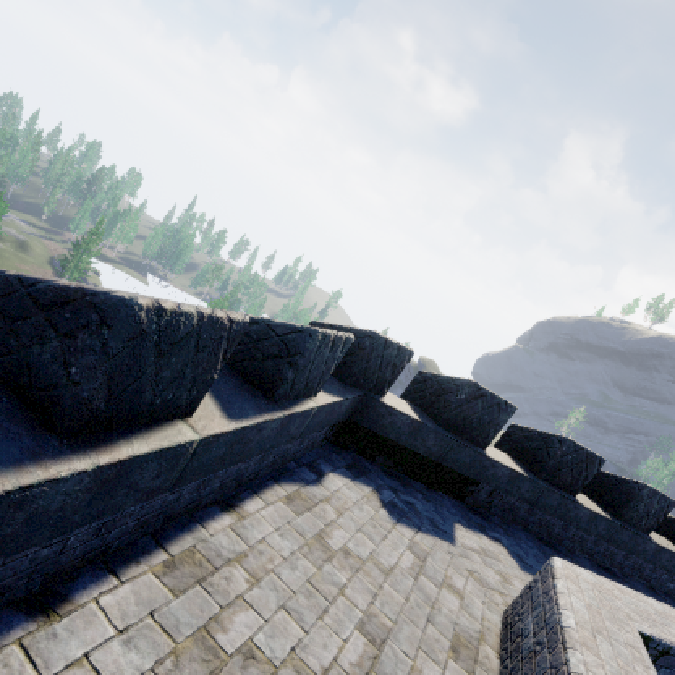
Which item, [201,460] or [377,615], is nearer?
[201,460]

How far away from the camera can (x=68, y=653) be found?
280 cm

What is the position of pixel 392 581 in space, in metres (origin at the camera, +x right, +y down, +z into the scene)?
(0.58, 2.76, 5.88)

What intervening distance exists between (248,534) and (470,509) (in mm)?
6489

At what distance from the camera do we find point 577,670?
4.26 m

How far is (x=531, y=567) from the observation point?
9.33 metres

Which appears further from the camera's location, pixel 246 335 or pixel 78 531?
pixel 246 335

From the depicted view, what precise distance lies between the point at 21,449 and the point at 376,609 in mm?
4008

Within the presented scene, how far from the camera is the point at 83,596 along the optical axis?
3196 mm

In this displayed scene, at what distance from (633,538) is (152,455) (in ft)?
42.2

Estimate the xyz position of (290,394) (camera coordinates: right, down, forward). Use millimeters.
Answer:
(-551, 646, 5726)

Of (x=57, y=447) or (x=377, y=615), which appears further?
(x=377, y=615)

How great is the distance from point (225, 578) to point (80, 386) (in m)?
2.37

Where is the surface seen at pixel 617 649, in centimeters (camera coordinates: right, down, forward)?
(260, 297, 517)

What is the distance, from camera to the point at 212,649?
3.51m

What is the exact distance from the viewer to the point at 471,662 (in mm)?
5439

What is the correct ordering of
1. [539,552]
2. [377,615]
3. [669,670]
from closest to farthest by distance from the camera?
[377,615], [669,670], [539,552]

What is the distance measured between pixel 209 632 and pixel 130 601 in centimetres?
63

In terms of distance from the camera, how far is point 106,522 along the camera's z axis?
10.7 feet

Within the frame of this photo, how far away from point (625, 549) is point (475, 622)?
8315mm

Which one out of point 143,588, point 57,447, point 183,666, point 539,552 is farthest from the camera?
point 539,552

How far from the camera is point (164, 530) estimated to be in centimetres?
423

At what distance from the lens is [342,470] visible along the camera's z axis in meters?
7.99
